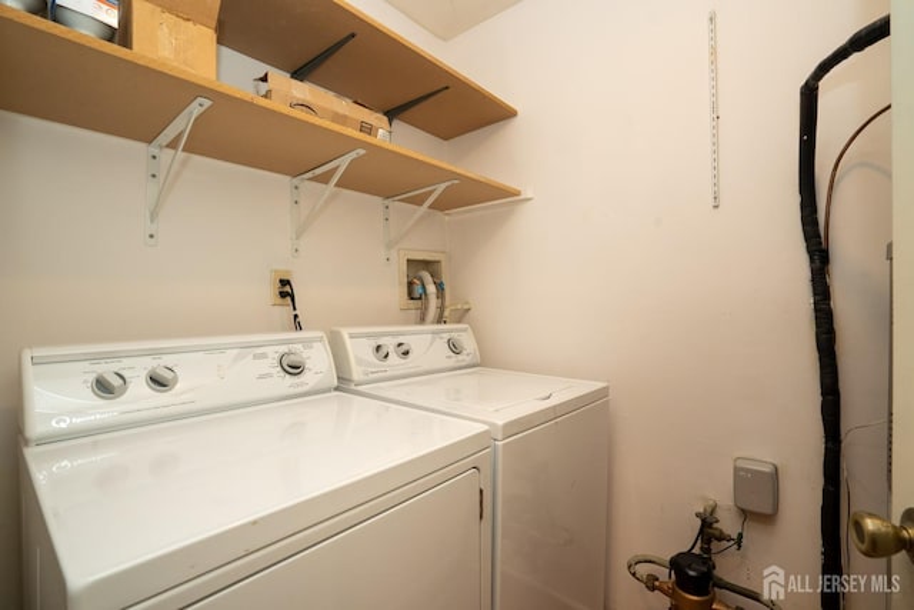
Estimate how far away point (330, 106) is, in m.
1.146
